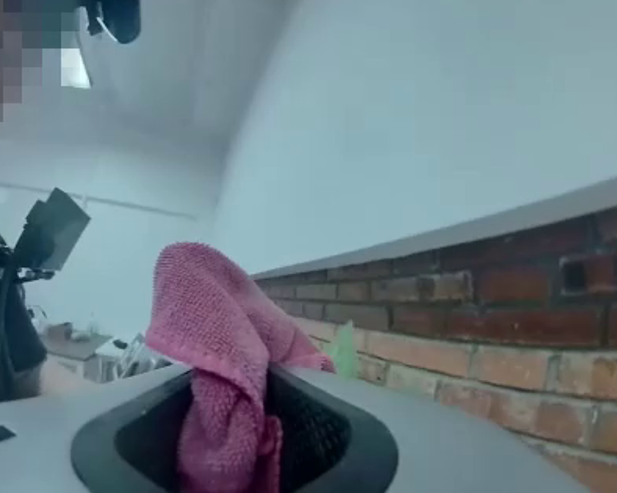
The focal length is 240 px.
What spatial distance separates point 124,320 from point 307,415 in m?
2.63

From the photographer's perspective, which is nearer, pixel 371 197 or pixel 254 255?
pixel 371 197

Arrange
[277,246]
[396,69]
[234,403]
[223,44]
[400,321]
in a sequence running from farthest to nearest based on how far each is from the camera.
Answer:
[223,44] → [277,246] → [400,321] → [396,69] → [234,403]

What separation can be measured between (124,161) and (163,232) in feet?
3.27

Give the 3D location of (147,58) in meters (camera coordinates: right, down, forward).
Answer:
(-1.281, -1.714, 1.428)

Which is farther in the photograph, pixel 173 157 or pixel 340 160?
pixel 173 157

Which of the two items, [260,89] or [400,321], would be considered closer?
[400,321]

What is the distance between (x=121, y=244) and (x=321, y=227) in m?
2.39

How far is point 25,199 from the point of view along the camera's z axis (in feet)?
4.58

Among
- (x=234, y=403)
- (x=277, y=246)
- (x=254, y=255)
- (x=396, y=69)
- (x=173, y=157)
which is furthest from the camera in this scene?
(x=173, y=157)

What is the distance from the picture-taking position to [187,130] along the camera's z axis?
2.40 meters

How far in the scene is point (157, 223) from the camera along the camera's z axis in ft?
7.11

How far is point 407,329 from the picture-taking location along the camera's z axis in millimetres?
476

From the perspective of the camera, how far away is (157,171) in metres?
2.23

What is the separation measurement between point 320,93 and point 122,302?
248.1 centimetres

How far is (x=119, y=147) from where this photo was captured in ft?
6.69

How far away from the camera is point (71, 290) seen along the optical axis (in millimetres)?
1591

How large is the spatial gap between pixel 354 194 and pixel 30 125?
388.6 centimetres

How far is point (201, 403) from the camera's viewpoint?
6.9 centimetres

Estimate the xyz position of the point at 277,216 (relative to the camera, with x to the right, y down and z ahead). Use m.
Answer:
(-0.105, -0.106, 0.829)

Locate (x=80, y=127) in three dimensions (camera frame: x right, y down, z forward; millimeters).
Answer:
(-2637, -1531, 1806)

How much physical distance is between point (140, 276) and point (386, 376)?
2.42 metres

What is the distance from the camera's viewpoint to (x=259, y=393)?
0.256ft
